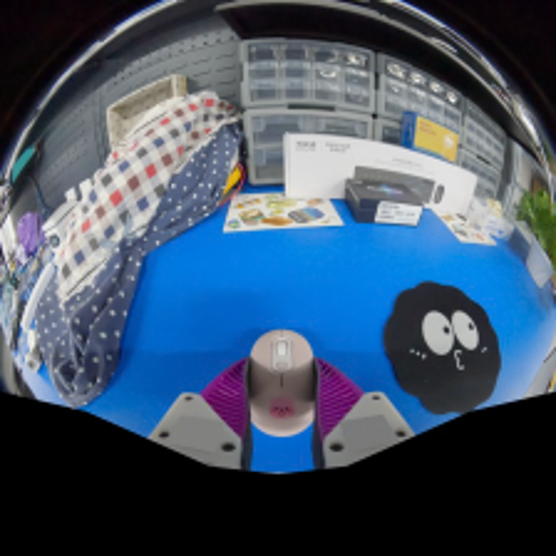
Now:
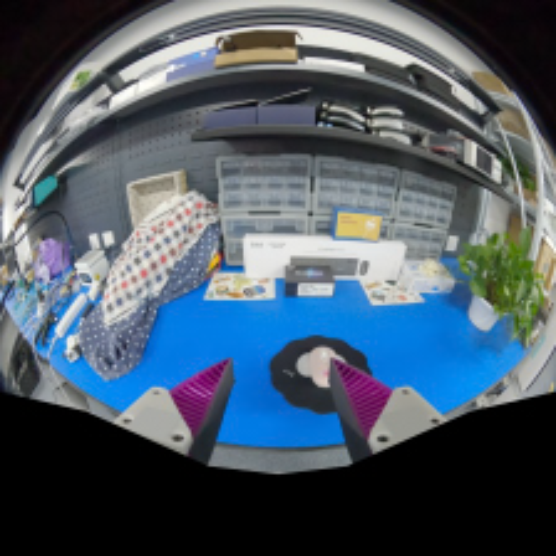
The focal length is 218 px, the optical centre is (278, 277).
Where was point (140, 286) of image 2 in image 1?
[111, 222]
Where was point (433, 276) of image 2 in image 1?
[500, 218]
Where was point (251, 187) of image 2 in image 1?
[293, 74]
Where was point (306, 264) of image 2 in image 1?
[375, 179]
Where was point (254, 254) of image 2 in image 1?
[301, 160]
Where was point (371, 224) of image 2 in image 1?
[449, 140]
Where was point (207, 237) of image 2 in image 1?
[222, 139]
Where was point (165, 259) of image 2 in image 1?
[154, 171]
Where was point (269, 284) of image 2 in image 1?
[325, 206]
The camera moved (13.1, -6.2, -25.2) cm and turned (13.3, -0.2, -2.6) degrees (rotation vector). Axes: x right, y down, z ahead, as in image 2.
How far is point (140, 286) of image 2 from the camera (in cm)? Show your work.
Same point in image 1: (111, 222)
Lens distortion: too large to triangulate
Depth by eye ≈ 52.2 cm
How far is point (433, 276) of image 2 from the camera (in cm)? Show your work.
Same point in image 1: (500, 218)
Lens distortion: too large to triangulate
Depth by eye ≈ 60.9 cm
